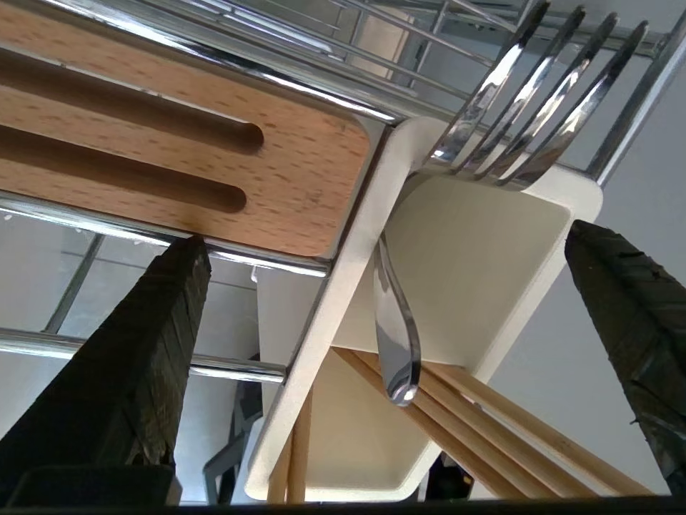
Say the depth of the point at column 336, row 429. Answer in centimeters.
20.9 centimeters.
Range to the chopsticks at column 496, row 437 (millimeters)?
163 millimeters.
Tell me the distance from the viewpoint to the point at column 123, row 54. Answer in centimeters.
11.2 centimeters.
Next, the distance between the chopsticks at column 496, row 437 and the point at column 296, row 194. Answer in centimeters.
11.0 centimeters.
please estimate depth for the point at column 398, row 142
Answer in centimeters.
13.2 centimeters.
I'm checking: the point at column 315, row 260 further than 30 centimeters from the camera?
Nope.
